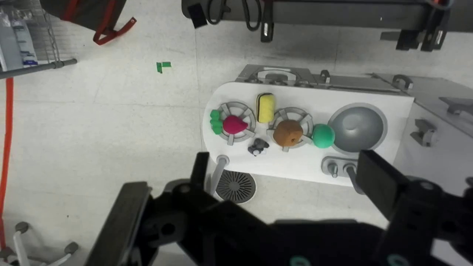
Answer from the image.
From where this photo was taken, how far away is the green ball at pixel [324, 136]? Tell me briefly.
The range from the camera to the green ball at pixel [324, 136] is 775 mm.
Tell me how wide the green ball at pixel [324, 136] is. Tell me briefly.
Width-wise, the green ball at pixel [324, 136] comes in at 64 mm.
